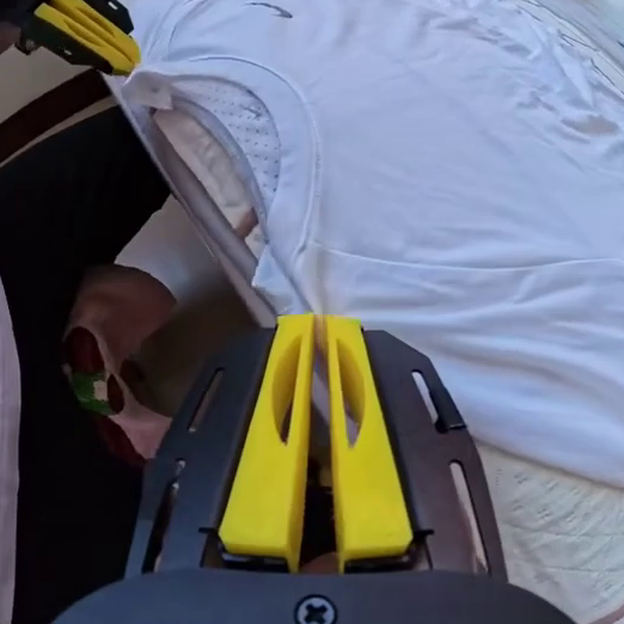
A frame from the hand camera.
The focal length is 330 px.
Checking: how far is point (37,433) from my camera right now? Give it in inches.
Approximately 7.1 in
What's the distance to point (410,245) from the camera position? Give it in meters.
Approximately 0.165 m
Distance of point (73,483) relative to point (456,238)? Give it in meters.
Approximately 0.291 m
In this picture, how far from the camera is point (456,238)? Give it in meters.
Approximately 0.165 m
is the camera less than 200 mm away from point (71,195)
No
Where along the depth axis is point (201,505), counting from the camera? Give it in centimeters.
Approximately 6.1 cm
